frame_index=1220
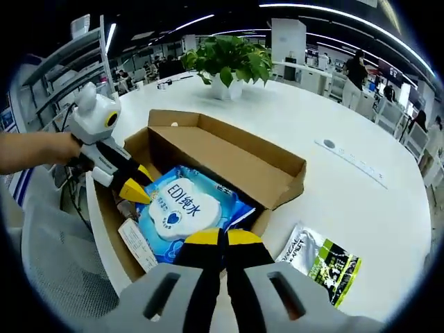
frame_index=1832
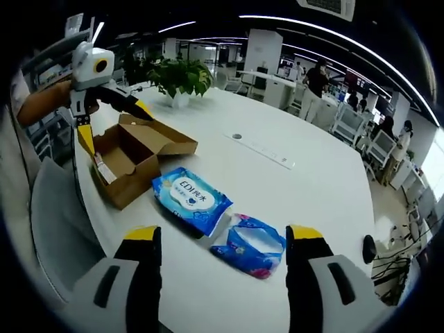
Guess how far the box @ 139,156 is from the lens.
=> I'd say 40.7 cm.
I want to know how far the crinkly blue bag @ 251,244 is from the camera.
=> 22.7 cm, roughly.
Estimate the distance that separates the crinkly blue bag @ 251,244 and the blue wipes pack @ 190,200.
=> Approximately 15.2 cm.
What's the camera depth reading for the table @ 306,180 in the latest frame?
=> I'd estimate 44.4 cm.
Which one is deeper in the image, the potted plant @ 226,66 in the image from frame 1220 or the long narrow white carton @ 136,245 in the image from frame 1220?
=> The potted plant is further.
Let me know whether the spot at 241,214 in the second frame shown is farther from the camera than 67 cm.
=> No.
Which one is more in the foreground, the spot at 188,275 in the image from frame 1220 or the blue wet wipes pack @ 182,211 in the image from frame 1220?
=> That's the spot at 188,275 in the image from frame 1220.
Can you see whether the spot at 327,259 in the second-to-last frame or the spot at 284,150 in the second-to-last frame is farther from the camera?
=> I think the spot at 284,150 in the second-to-last frame.
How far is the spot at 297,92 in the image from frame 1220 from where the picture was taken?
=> Depth: 70.7 cm.
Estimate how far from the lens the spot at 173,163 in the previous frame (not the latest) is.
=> About 25.4 cm from the camera.
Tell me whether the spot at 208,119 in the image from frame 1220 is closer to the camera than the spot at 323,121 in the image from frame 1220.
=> Yes.
